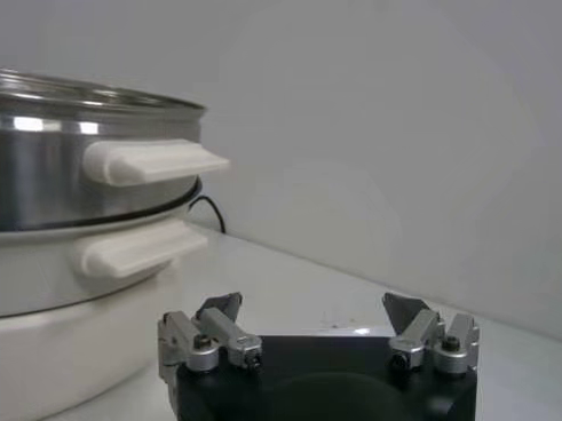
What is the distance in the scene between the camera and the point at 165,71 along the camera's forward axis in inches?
25.71

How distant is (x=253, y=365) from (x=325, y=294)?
0.368 m

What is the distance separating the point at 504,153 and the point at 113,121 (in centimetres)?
43.5

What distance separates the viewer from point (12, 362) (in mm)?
234

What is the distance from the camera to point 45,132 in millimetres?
203

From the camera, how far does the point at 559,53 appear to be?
40.6cm

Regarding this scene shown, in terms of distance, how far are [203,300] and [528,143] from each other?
1.413 ft

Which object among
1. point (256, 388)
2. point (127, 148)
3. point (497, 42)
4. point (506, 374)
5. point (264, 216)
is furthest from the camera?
point (264, 216)

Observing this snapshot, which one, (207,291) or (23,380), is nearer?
(23,380)

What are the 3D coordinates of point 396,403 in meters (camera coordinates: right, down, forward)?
(0.039, 0.065, 0.124)

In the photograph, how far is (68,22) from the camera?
728mm

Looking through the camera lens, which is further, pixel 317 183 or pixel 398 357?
pixel 317 183

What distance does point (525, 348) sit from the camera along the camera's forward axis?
0.435m

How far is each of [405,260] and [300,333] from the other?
0.207 meters

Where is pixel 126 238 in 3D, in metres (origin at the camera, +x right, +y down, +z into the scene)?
(-0.099, 0.018, 0.244)

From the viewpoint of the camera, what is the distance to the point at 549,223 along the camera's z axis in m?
0.440

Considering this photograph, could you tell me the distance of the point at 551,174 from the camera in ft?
1.410

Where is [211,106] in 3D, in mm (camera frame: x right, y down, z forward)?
(-115, -171, 627)

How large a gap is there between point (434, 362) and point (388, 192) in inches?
15.45

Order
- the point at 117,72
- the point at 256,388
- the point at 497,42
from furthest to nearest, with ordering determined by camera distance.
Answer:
the point at 117,72 > the point at 497,42 > the point at 256,388

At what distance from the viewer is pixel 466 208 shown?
47.9 centimetres

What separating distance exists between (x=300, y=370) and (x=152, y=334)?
21.3 cm

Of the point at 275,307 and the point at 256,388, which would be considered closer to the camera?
the point at 256,388
